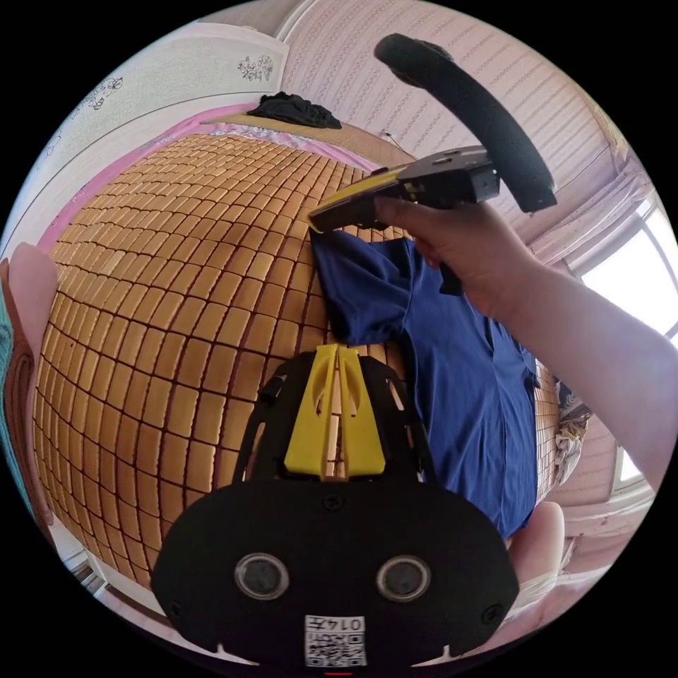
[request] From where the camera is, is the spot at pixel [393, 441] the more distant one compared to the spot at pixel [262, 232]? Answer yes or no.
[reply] no
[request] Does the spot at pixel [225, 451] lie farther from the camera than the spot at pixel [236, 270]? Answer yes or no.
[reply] no
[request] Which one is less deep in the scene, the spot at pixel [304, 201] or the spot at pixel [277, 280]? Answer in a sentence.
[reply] The spot at pixel [277, 280] is nearer the lens.
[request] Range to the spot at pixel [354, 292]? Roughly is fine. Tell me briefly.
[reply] Somewhere near 21 cm.
